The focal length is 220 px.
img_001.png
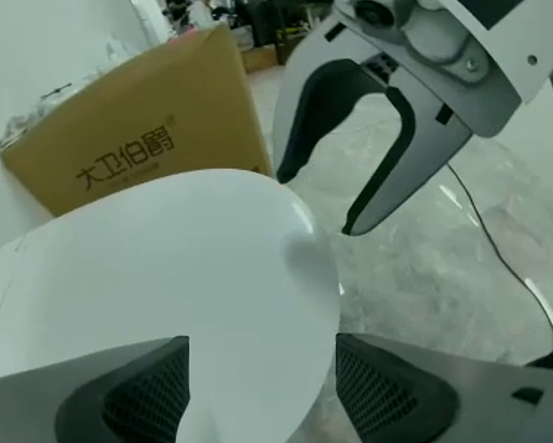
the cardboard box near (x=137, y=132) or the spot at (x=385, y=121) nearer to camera the cardboard box near (x=137, y=132)
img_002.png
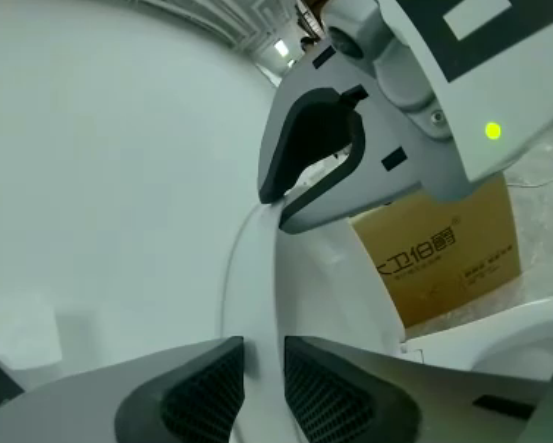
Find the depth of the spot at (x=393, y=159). 3.7 in
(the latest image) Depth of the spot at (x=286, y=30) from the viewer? 139.9 in
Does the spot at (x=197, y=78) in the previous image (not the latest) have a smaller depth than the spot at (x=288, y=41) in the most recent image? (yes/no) yes
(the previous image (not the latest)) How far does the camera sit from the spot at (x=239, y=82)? 21.8 in
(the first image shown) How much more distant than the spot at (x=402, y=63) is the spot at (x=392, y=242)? 23.6 in
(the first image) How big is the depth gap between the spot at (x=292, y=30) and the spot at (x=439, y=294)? 72.3 in
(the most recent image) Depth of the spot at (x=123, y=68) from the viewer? 26.0 in
